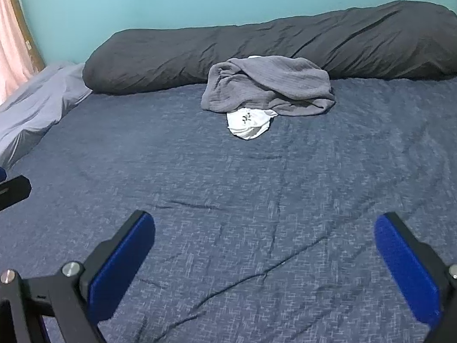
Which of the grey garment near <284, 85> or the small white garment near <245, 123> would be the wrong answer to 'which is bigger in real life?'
The small white garment.
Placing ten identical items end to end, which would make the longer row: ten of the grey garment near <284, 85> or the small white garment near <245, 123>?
The grey garment.
